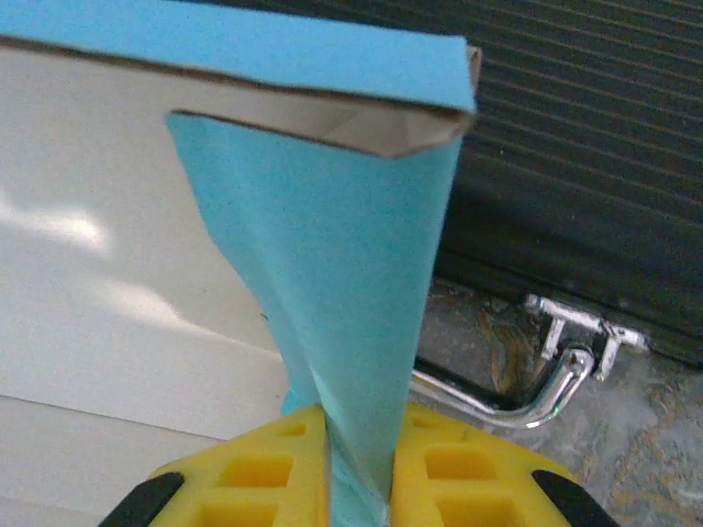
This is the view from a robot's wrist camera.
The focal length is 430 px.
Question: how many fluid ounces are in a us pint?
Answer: 16 fluid ounces

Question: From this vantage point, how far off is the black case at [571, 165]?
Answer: The black case at [571, 165] has a depth from the camera of 9.4 centimetres.

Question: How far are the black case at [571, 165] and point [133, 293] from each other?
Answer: A straight line from the black case at [571, 165] to point [133, 293] would be 13.9 centimetres long.

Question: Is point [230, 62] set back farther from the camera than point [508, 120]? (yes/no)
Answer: no

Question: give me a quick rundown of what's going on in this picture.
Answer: a yellow two-fingered gripper is pinching a blue flap that looks torn or folded, next to a glossy pale surface. on the right there's a ribbed black object with a shiny metal piece by it, resting on a mottled grey-brown surface.

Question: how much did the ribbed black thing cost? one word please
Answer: unknown

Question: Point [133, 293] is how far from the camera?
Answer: The z-distance from the camera to point [133, 293] is 14.8 centimetres.

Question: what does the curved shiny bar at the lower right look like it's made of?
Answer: it looks like polished metal, maybe chrome-plated.

